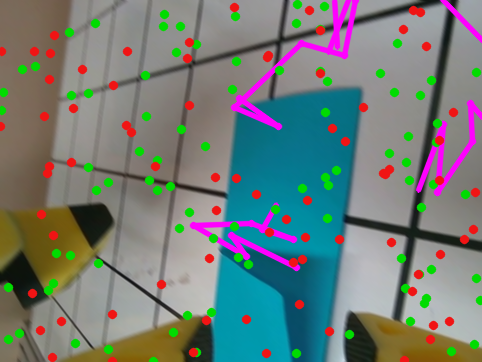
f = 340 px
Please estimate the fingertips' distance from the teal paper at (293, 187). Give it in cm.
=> About 10.9 centimetres
